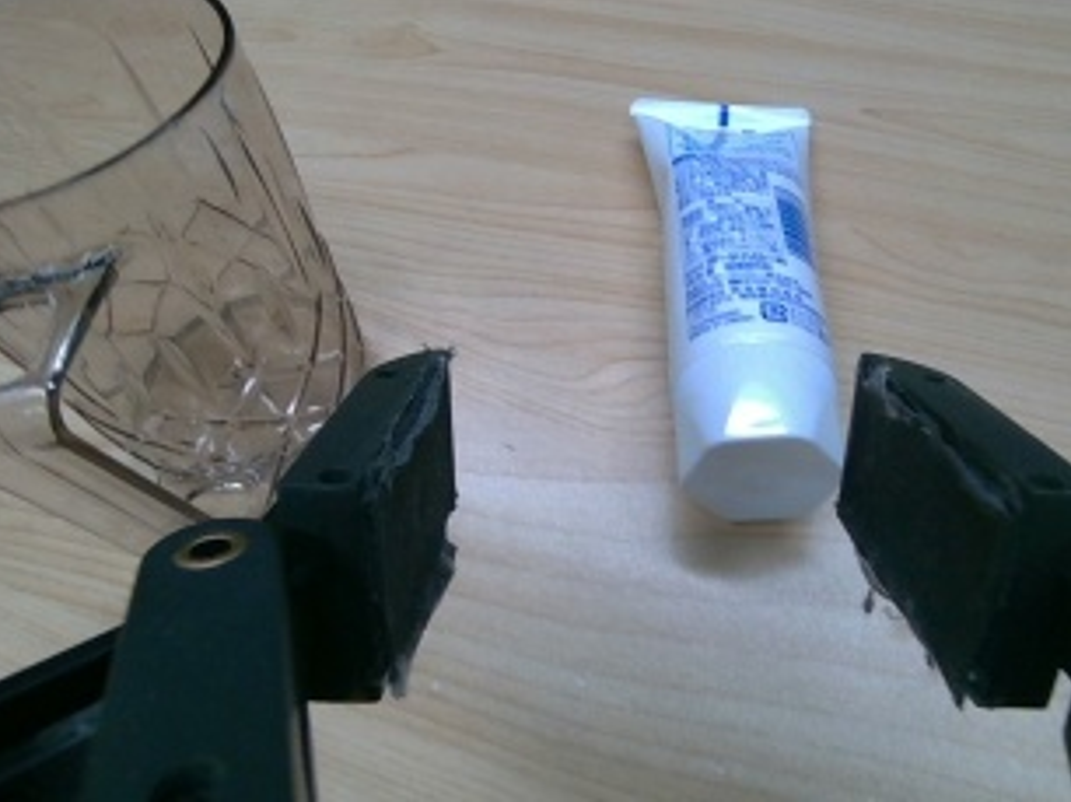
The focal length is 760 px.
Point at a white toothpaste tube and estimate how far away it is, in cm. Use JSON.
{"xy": [754, 393], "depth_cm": 16.2}
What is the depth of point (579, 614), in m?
0.178
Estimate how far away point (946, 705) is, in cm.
16.2
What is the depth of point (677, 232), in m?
0.209
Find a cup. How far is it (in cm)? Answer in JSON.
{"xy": [75, 194], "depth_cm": 12.3}
